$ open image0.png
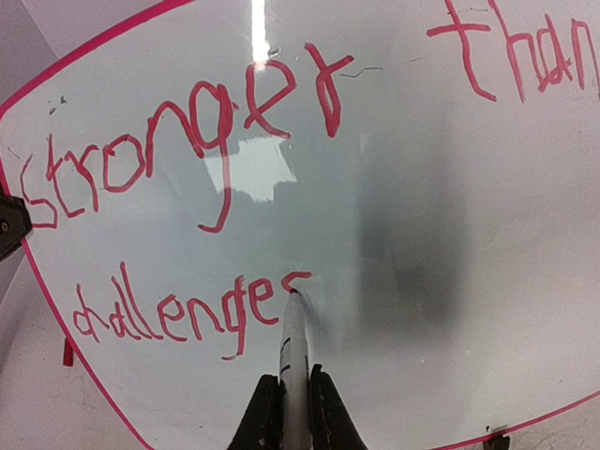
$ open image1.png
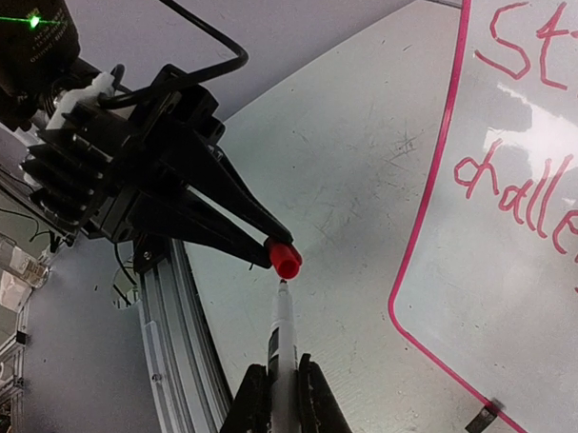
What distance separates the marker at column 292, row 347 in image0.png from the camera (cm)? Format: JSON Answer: {"result_cm": 10.9}
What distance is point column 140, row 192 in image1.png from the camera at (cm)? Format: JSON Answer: {"result_cm": 15.0}
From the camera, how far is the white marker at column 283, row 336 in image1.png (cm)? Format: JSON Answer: {"result_cm": 10.7}
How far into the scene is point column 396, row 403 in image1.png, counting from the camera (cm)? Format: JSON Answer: {"result_cm": 25.2}
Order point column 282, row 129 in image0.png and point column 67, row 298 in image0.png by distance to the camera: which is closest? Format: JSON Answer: {"result": "point column 282, row 129 in image0.png"}
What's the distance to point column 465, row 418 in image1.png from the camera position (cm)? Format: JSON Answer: {"result_cm": 21.7}
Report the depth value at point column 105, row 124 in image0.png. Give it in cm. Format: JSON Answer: {"result_cm": 12.9}
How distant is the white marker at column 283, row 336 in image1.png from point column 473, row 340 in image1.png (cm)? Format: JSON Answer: {"result_cm": 17.6}
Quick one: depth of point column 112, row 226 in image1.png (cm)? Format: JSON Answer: {"result_cm": 15.3}
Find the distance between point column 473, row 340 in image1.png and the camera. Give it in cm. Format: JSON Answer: {"result_cm": 20.4}
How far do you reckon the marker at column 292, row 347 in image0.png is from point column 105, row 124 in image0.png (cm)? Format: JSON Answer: {"result_cm": 12.8}
